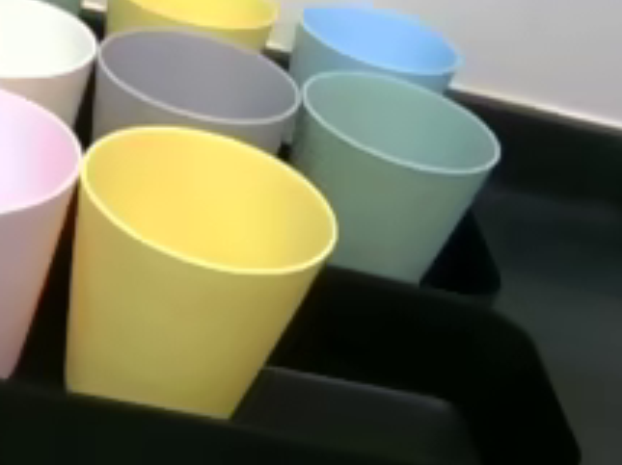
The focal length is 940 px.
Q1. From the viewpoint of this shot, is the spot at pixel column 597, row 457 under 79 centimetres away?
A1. yes

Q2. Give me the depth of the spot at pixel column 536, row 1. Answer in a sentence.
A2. It's roughly 56.2 centimetres from the lens.

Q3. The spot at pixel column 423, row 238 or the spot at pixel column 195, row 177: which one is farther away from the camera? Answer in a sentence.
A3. I'd go with the spot at pixel column 423, row 238.

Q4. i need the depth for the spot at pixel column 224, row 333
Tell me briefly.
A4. Roughly 27.7 centimetres from the viewpoint.

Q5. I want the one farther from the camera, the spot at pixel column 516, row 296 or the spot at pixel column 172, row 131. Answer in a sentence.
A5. The farther one is the spot at pixel column 516, row 296.

